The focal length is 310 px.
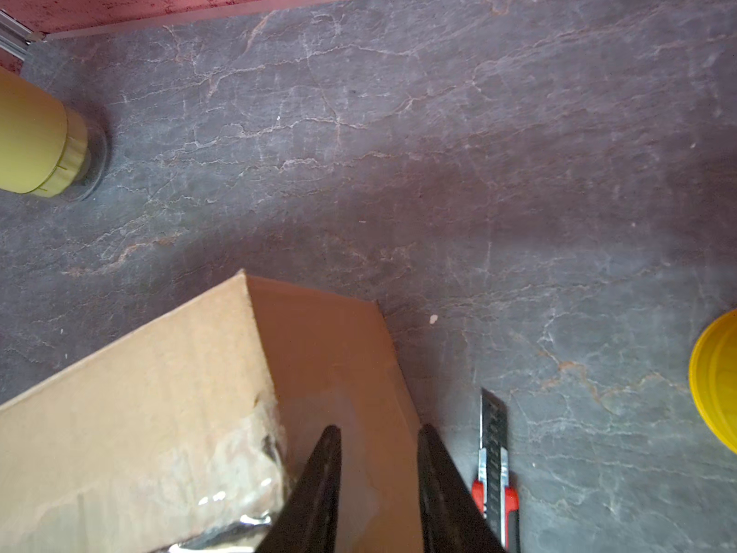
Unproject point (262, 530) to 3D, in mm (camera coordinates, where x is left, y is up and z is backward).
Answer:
(31, -69, -93)

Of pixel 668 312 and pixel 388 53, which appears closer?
pixel 668 312

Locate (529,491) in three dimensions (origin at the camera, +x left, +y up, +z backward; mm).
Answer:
(-108, -135, -211)

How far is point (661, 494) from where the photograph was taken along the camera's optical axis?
0.189 metres

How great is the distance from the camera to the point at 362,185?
10.84 inches

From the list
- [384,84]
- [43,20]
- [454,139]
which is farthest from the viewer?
[43,20]

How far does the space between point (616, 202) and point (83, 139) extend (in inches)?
20.75

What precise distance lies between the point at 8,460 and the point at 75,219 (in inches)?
13.87

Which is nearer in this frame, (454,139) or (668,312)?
(668,312)

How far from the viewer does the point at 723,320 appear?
184mm

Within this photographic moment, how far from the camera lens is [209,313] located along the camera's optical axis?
0.397ft

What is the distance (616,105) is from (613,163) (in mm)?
42

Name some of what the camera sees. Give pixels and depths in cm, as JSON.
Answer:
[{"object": "red box cutter", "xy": [495, 460], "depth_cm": 21.4}]

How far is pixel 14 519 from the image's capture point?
13.1cm

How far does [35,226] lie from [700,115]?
0.692 meters

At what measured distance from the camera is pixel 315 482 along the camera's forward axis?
0.244 ft

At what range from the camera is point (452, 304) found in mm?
240

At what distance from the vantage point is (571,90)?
0.760ft
